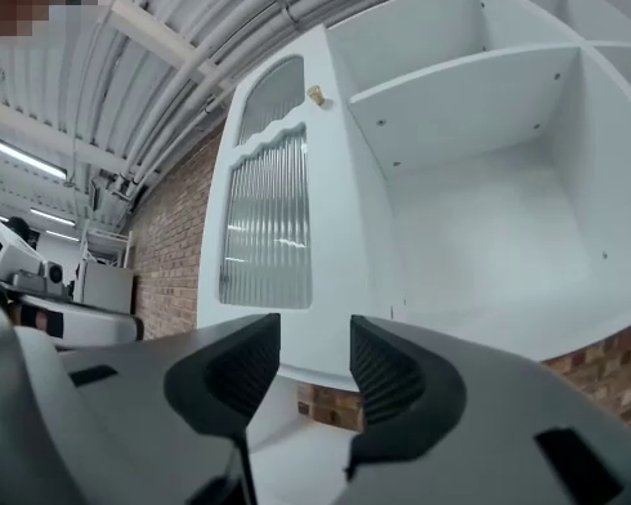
(1) How far would I have to move to get from point (423, 244) to the door at (271, 219) in a straight line?
[A] 51.0 centimeters
[B] 17.8 centimeters
[C] 10.5 centimeters
[D] 30.1 centimeters
Solution: D
(2) How far would I have to move to get from point (366, 226) to point (399, 104) in a straight line?
[A] 43.6 centimeters
[B] 29.3 centimeters
[C] 19.7 centimeters
[D] 64.7 centimeters
Solution: C
(3) How far would I have to move to get from point (332, 192) to point (209, 275) in a straight line?
[A] 117.9 centimeters
[B] 53.7 centimeters
[C] 24.4 centimeters
Solution: C
